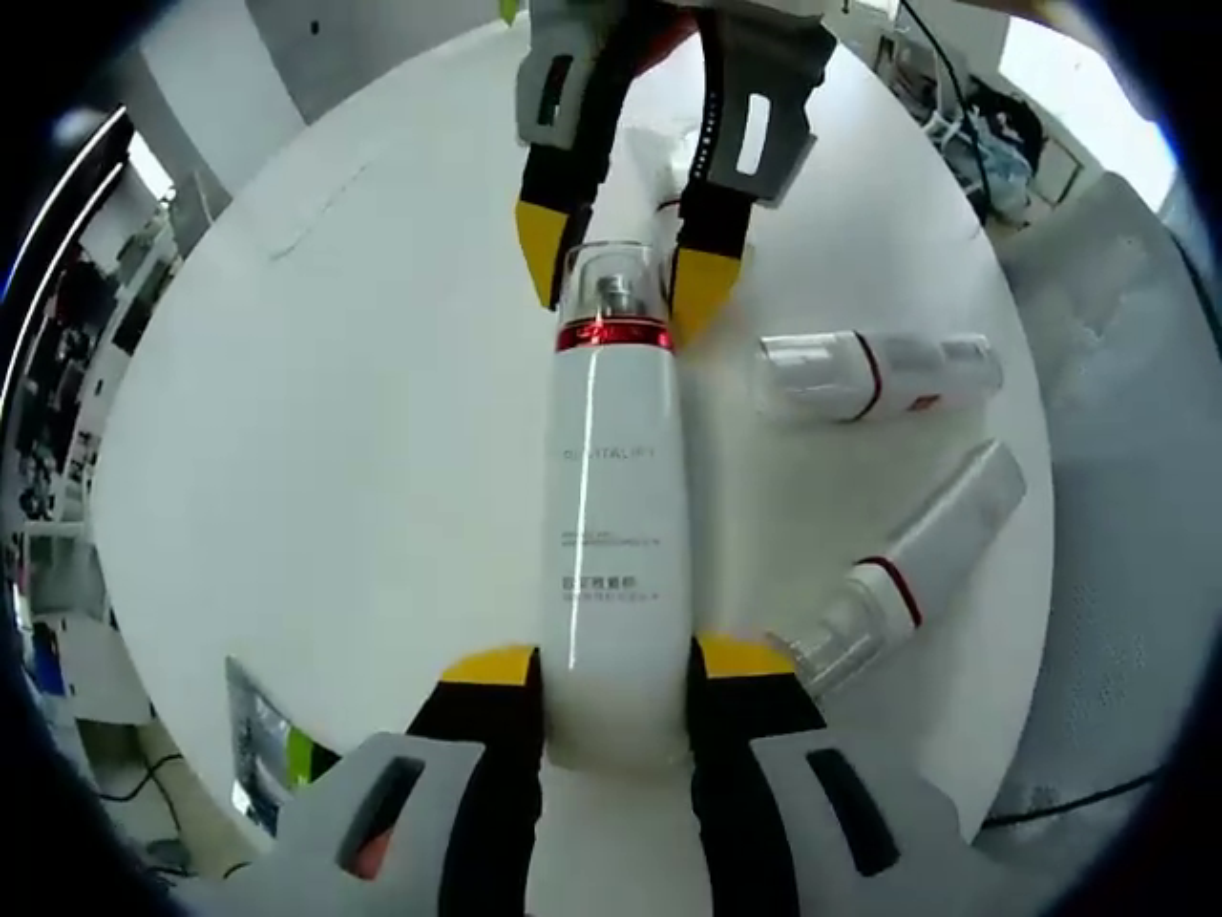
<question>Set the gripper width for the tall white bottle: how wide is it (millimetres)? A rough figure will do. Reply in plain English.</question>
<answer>I'd put it at 38 mm.</answer>
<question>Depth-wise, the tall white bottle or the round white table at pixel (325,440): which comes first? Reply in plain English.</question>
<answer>The tall white bottle is nearer the lens.</answer>
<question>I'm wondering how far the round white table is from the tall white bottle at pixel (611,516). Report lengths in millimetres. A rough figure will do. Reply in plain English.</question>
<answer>Close to 154 mm.</answer>
